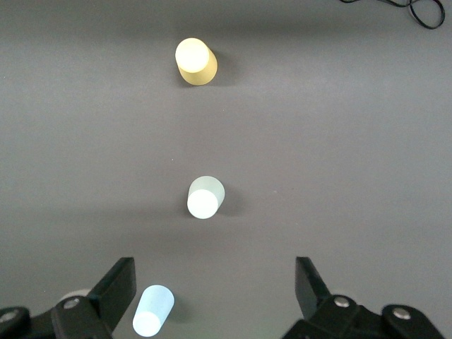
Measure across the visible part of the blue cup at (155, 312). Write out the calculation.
True span ≈ 6.7 cm
Edges: (138, 304), (167, 318)
Span in pixels = √((167 − 138)² + (318 − 304)²) = 32 px
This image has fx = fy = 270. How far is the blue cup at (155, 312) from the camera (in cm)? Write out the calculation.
Distance from the camera = focal length × true span / span in pixels = 270 × 6.7 / 32 = 56.5 cm
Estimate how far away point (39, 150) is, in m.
0.575
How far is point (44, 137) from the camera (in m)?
0.570
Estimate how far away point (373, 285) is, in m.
0.617
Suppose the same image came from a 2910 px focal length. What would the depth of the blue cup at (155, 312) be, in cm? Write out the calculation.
Distance from the camera = focal length × true span / span in pixels = 2910 × 6.7 / 32 = 609.3 cm
